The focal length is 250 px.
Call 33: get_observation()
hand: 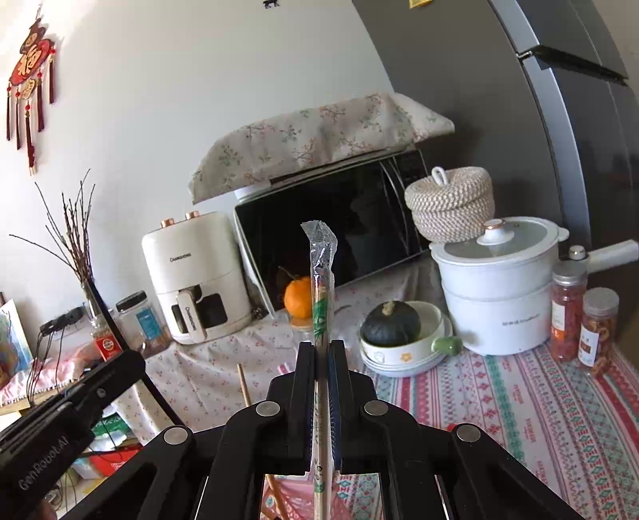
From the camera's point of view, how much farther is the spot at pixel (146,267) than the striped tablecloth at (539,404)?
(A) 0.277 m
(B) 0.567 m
B
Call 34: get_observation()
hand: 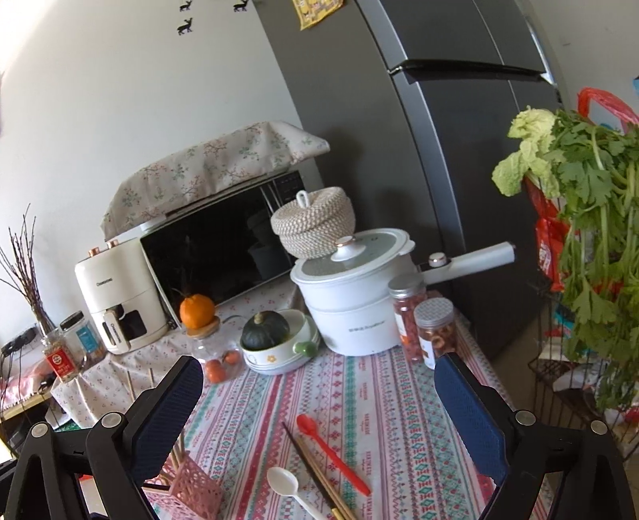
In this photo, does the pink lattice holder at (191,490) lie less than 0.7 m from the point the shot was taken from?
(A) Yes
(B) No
A
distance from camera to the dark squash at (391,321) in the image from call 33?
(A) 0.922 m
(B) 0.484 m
B
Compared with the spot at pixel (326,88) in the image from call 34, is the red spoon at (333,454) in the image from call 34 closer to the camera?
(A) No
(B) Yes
B
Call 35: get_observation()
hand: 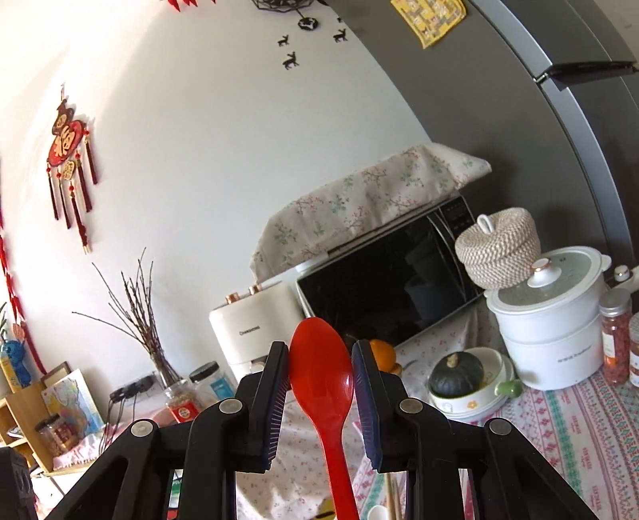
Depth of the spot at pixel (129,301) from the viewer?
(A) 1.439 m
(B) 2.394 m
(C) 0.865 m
C
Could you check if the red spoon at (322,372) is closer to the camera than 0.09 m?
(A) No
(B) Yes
A
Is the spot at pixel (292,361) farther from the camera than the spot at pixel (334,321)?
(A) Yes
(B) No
B
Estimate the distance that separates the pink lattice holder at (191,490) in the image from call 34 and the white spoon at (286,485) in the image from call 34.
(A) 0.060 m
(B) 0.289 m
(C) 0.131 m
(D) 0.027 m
C
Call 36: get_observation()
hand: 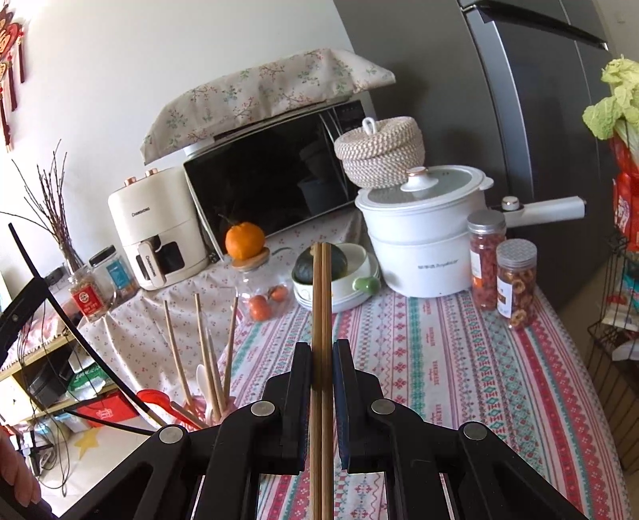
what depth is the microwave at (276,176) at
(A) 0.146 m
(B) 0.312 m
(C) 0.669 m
C
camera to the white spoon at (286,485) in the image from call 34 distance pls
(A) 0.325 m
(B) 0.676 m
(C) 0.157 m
A
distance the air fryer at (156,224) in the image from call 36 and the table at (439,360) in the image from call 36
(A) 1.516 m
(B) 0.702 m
B
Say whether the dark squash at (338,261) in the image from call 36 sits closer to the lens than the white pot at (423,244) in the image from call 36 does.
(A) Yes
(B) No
B
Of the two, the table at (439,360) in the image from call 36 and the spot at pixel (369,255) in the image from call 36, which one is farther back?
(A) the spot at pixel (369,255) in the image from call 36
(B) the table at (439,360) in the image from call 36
A
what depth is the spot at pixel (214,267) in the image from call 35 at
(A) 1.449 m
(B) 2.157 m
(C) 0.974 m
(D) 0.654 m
C
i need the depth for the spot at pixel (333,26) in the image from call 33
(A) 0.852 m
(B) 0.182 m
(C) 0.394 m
A
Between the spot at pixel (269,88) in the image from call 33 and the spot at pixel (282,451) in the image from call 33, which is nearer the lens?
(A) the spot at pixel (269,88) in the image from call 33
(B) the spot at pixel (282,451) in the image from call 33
B
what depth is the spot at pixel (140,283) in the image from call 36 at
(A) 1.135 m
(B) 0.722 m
B
